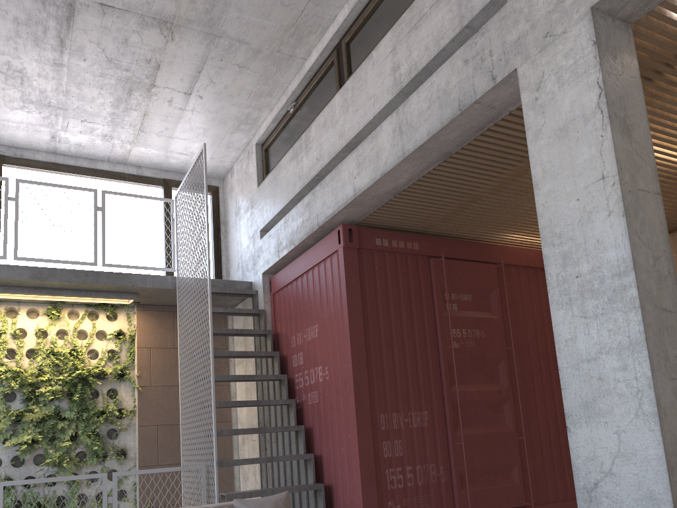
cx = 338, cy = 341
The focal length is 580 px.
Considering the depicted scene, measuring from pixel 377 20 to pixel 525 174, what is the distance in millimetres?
1870

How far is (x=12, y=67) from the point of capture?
591cm

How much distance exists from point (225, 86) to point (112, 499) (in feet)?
14.8

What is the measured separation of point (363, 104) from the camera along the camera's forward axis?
506 cm

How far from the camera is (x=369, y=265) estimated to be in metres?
5.71

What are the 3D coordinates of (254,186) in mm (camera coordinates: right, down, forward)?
(-1080, -2004, 7490)

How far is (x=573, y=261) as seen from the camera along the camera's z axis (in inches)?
121

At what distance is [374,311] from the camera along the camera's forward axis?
18.5 ft

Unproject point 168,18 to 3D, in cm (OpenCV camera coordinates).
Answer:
(-159, -301, 541)

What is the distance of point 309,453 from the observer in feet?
20.3

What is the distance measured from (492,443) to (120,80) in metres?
5.52

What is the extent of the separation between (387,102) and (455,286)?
83.9 inches

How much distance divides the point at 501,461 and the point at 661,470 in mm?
3416

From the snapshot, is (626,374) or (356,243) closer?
(626,374)

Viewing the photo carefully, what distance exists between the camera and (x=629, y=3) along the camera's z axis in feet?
9.88

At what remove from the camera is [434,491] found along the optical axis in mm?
5578

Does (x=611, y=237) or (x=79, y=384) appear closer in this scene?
(x=611, y=237)

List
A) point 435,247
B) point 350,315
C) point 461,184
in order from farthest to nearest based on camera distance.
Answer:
point 435,247, point 350,315, point 461,184

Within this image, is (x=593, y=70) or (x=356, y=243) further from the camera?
(x=356, y=243)

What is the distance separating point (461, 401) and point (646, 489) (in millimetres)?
3198

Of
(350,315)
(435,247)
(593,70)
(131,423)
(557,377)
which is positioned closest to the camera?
(593,70)

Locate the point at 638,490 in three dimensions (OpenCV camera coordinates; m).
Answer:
(1.42, 0.70, 2.73)

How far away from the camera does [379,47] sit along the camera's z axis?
4856 mm
